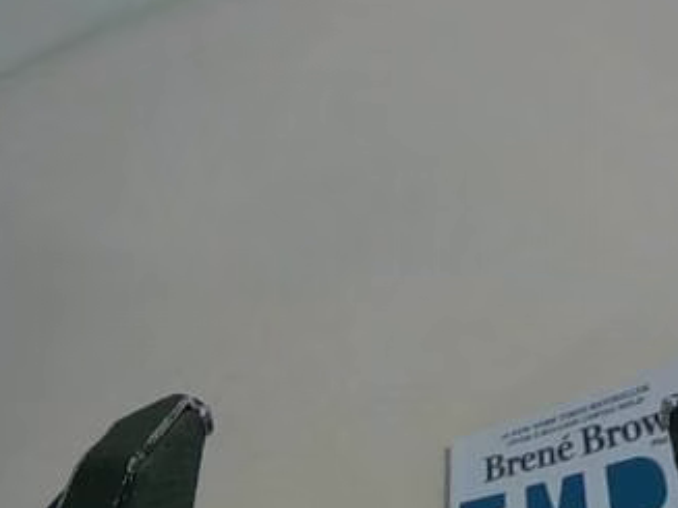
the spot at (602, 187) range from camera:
547 millimetres
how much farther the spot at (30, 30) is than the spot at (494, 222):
310 millimetres
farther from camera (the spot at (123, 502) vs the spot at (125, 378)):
the spot at (125, 378)
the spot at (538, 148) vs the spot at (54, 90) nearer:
the spot at (538, 148)
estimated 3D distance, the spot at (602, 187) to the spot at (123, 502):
509 millimetres
